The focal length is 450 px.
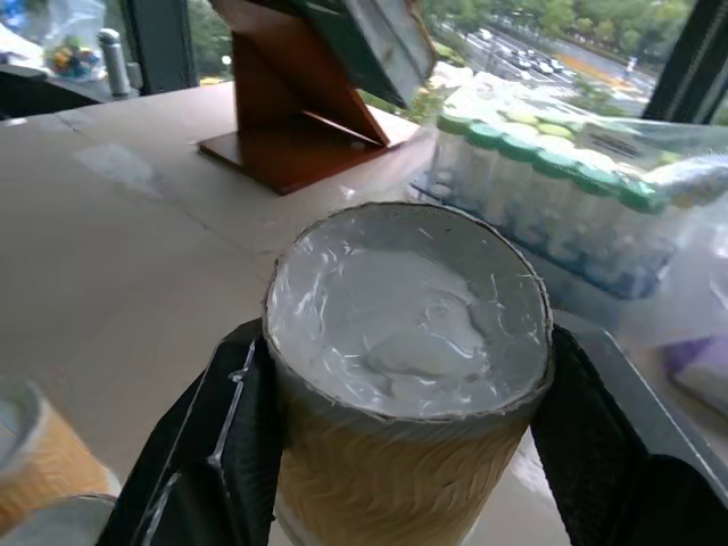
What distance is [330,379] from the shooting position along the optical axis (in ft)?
0.24

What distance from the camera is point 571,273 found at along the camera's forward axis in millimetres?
397

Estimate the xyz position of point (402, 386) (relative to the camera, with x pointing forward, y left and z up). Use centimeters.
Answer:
(7.3, -0.7, -1.9)

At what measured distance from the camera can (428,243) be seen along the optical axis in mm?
95

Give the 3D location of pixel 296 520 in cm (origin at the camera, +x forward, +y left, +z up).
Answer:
(9.4, 1.3, -5.3)

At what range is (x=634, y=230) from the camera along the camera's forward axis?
0.35 m

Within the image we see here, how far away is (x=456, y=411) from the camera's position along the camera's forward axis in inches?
2.75

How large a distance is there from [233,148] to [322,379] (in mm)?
571

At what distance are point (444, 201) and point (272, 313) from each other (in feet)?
1.38

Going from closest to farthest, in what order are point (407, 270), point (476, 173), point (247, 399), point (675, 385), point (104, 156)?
point (247, 399)
point (407, 270)
point (675, 385)
point (476, 173)
point (104, 156)

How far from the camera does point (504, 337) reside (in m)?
0.08

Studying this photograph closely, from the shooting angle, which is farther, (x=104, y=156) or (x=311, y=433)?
(x=104, y=156)

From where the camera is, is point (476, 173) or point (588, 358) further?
point (476, 173)

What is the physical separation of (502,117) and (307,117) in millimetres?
356

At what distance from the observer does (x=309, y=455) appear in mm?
80

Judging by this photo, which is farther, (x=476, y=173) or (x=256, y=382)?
(x=476, y=173)

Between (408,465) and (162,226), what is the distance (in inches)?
16.84

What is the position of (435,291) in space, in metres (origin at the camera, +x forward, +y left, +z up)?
(0.088, -0.015, -0.004)

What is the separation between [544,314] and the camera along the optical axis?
0.08m

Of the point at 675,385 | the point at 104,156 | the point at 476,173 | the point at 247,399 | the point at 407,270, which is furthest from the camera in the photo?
the point at 104,156

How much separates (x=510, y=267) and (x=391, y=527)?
0.181 ft

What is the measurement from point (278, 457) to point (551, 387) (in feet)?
0.17

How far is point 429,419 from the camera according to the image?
68 millimetres
